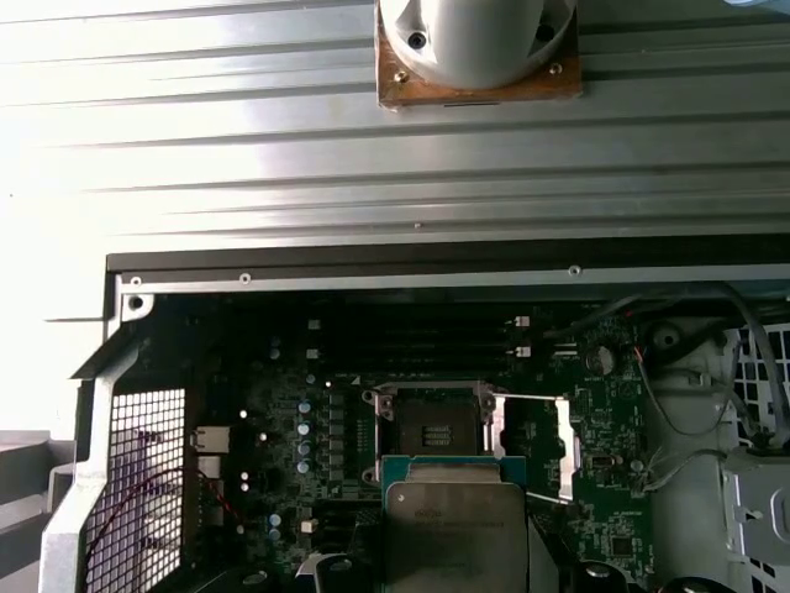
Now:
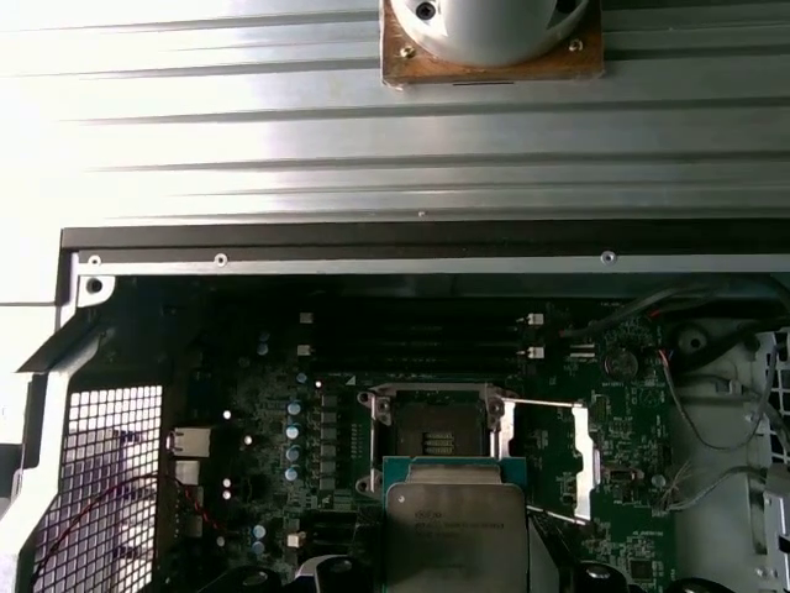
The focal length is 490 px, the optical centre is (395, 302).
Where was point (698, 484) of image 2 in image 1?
[668, 466]
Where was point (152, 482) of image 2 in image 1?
[178, 476]
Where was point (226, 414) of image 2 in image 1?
[242, 413]
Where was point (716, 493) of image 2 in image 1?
[689, 476]
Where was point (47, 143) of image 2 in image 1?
[68, 166]
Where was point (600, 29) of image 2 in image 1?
[577, 52]
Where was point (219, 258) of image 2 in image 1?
[243, 277]
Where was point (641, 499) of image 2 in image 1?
[621, 482]
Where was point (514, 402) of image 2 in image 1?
[504, 397]
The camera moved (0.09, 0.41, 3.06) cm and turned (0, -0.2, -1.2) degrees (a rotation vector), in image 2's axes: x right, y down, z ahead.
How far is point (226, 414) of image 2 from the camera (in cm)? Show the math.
In image 1: (242, 413)
Lens distortion: small
With the camera's turn undone = (242, 413) rotated by (0, 0.2, 1.2) degrees = (242, 410)
Disparity in x = 242 − 226 = 16 px
Pixels from centre = 242 − 395 = -153 px
Depth = (focal length × move right − pixels from centre × move ahead) / disparity = (490 × 0.09 − (-153) × 3.06) / 16 = (44.1 − (-468.18)) / 16 = 512.28 / 16 = 32.0 cm
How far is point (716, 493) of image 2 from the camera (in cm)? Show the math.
In image 1: (689, 476)
Lens distortion: small
With the camera's turn undone = (689, 476) rotated by (0, 0.2, 1.2) degrees = (688, 483)
Disparity in x = 688 − 716 = -28 px
Pixels from centre = 688 − 395 = 293 px
Depth = (focal length × move right − pixels from centre × move ahead) / disparity = (490 × 0.09 − 293 × 3.06) / (-28) = (44.1 − 896.58) / (-28) = -852.48 / (-28) = 30.4 cm
